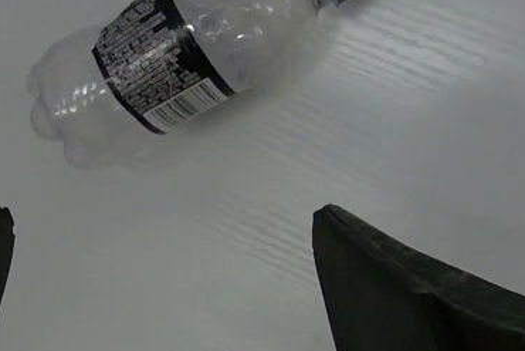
black-capped bottle visible: Y
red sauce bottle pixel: not in view
